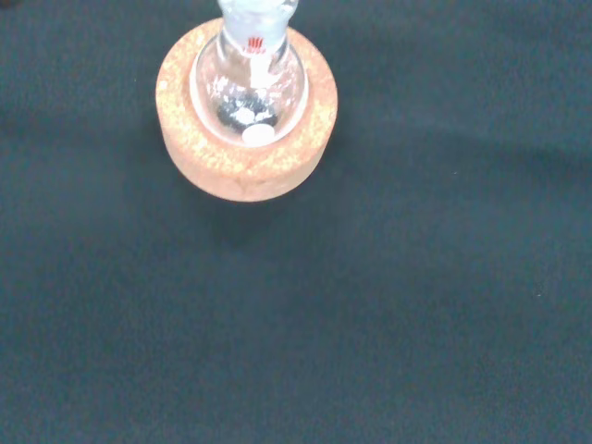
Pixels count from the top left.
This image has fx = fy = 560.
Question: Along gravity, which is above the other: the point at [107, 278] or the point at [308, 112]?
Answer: The one that's higher is the point at [308, 112].

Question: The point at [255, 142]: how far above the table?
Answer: Measured up from the table, the point at [255, 142] is at 3.1 centimetres.

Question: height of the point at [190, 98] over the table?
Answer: Relative to the table, the height of the point at [190, 98] is 3.2 centimetres.

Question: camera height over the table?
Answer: The camera is 24.6 centimetres above the table.

